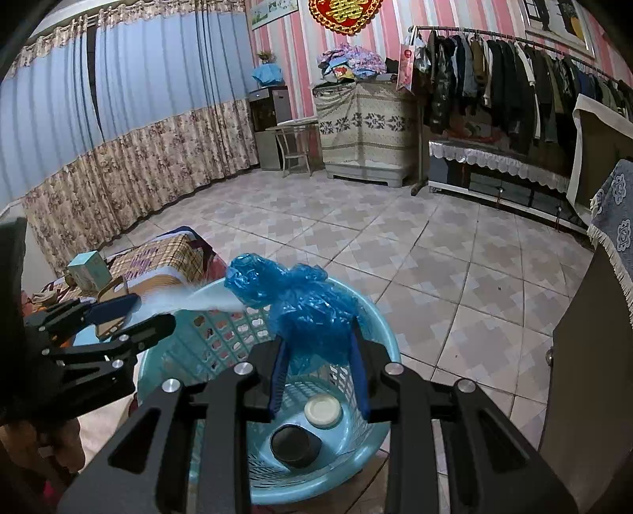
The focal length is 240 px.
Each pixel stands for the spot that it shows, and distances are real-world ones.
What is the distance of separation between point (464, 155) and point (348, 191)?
95.5 centimetres

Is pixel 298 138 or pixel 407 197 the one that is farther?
pixel 298 138

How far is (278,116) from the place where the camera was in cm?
237.9

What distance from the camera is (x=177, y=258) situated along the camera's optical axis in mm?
403

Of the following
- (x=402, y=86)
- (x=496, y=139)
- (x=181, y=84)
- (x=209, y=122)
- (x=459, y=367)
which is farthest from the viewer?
(x=209, y=122)

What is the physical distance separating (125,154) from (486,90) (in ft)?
9.86

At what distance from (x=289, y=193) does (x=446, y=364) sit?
1.74 metres

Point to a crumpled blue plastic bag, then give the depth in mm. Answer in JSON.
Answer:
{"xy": [300, 304], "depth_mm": 116}

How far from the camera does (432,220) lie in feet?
4.45

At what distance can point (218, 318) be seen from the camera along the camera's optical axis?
0.938 ft

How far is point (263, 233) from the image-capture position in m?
1.46

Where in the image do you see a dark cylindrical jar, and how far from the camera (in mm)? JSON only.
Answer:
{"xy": [294, 445], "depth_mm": 253}

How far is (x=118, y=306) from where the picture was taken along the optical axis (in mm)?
158

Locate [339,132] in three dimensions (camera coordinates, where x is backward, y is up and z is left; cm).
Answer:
(-182.5, 105.9, -18.4)

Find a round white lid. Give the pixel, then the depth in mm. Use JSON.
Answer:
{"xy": [323, 411], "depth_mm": 337}

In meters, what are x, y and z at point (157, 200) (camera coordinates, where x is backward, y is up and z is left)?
(-2.144, 0.632, 1.703)

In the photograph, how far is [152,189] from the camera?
2.06m

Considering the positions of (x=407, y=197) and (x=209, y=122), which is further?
(x=209, y=122)

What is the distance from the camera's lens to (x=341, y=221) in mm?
1459

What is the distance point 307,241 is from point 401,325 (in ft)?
2.31
